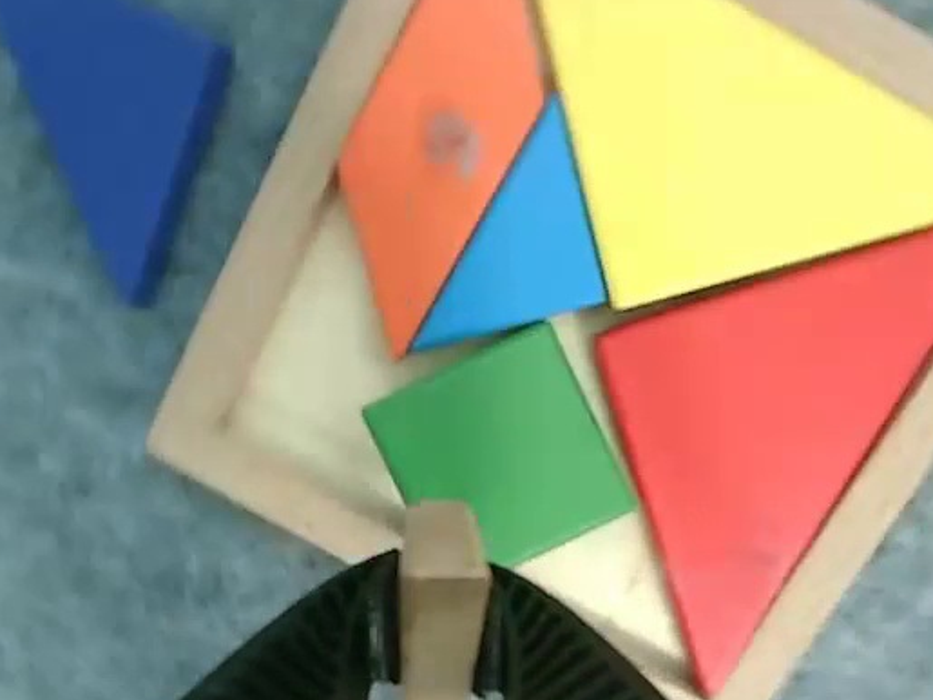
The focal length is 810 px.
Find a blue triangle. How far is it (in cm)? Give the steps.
Pixel: (113, 116)
Endpoints: (52, 152), (231, 73)
Size in pixels = √((231 - 52)² + (152 - 73)²) = 196 px
Actual size ≈ 3.3 cm
Distance = focal length · actual size / size in pixels = 810 · 3.3 / 196 = 13.6 cm
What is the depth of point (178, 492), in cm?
15.9
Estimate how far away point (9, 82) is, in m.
0.15
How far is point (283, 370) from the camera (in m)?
0.15
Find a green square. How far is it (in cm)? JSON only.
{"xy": [499, 441], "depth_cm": 14.1}
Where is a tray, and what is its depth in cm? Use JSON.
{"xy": [252, 289], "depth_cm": 14.2}
